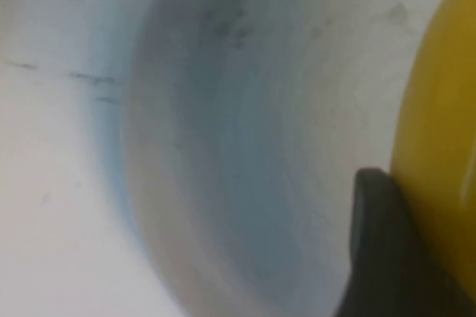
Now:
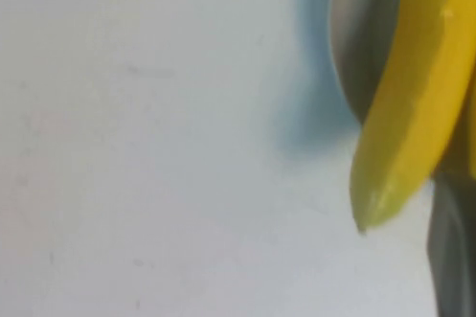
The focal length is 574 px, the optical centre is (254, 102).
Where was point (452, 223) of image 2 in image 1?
on the gripper
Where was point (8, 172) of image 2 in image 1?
out of view
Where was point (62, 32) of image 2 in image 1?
out of view
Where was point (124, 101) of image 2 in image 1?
out of view
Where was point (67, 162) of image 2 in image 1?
out of view
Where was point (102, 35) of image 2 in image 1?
out of view
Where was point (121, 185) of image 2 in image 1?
out of view
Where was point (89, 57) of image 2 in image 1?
out of view
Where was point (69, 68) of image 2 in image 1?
out of view
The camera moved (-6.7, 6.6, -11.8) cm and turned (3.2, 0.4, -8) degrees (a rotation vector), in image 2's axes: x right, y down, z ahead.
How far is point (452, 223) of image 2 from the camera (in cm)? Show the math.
In image 1: it moves with the camera, so can't triangulate
Depth by eye ≈ 10.5 cm
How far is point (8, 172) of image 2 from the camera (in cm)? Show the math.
In image 1: out of view, so can't triangulate
Depth by eye ≈ 32.4 cm
